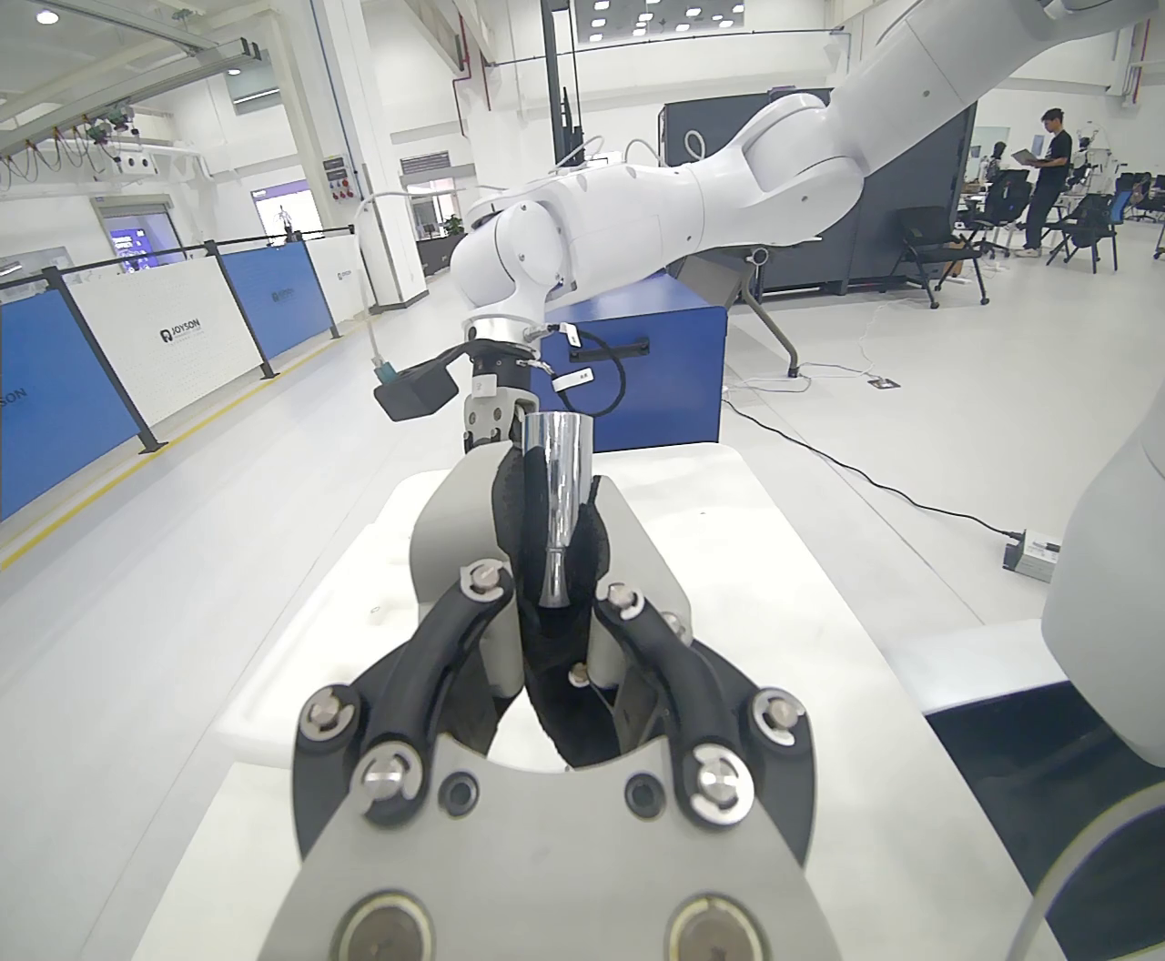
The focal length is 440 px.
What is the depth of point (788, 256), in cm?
372.7
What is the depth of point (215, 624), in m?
1.394
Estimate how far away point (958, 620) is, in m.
1.098
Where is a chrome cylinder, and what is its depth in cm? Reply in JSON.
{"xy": [556, 439], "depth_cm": 12.7}
